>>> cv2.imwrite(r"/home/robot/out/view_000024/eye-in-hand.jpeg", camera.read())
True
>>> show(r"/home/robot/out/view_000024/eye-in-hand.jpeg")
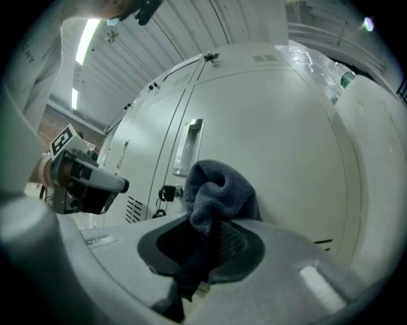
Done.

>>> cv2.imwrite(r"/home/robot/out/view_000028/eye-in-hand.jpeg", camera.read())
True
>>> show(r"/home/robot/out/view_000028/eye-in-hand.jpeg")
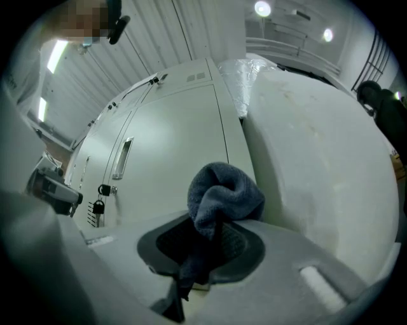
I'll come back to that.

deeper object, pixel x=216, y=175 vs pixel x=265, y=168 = Pixel x=265, y=168.
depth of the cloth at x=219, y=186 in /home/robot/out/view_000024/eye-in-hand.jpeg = 0.09 meters.
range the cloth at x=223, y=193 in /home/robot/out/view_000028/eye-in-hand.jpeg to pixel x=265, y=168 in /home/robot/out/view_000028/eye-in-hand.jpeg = 0.08 meters.
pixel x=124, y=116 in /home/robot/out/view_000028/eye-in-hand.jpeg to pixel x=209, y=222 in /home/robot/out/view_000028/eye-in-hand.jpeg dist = 0.42 meters.
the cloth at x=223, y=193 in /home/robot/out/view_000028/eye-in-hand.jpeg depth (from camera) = 0.08 meters.
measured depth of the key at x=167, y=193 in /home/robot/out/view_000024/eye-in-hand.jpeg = 0.12 meters.
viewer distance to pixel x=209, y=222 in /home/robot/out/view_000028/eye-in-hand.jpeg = 0.07 meters.
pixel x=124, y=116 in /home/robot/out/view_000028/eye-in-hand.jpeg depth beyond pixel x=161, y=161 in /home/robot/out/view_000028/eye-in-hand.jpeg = 0.12 meters.
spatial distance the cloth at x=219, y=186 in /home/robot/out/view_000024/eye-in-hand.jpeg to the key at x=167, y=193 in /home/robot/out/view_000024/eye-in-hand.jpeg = 0.07 meters.
